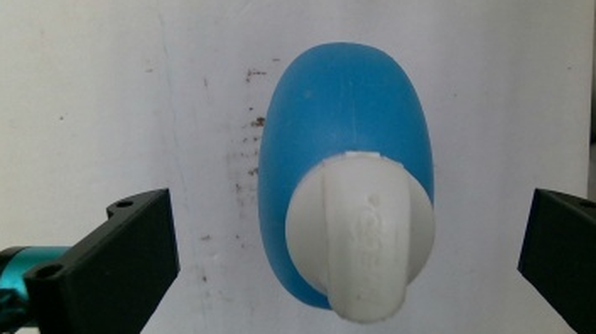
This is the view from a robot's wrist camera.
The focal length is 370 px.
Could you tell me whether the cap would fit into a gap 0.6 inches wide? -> no
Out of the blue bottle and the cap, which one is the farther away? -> blue bottle
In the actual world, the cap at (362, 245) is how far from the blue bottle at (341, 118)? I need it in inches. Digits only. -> 1.5
